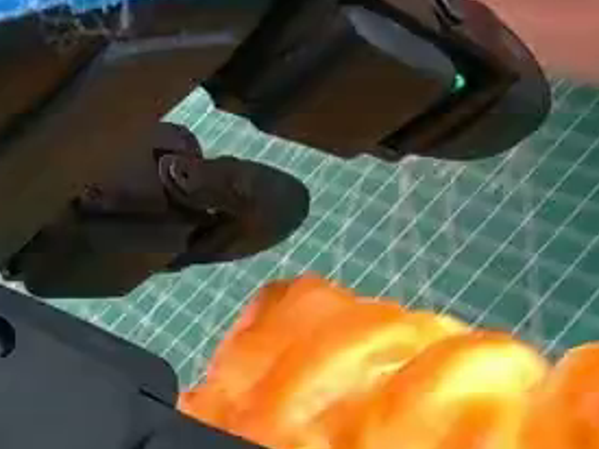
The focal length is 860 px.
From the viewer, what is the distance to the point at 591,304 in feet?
0.645

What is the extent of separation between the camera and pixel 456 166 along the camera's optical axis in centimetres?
25.0

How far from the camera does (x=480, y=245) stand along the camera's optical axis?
0.734 ft

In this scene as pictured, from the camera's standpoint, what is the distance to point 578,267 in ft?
0.676

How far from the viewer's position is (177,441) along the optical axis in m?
0.081

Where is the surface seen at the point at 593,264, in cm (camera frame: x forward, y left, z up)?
(20.4, -6.7, -1.0)

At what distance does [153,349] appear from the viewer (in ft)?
0.821

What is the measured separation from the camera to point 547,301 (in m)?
0.202

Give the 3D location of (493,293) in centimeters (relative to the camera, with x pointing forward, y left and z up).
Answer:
(21.1, -4.6, -1.7)

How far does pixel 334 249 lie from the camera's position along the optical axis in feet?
0.811

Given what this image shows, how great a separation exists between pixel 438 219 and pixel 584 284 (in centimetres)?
4.8

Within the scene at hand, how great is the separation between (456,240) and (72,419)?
0.544 ft

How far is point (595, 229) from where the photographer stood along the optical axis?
0.212 metres

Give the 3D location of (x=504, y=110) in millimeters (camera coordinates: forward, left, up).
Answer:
(125, -28, 15)
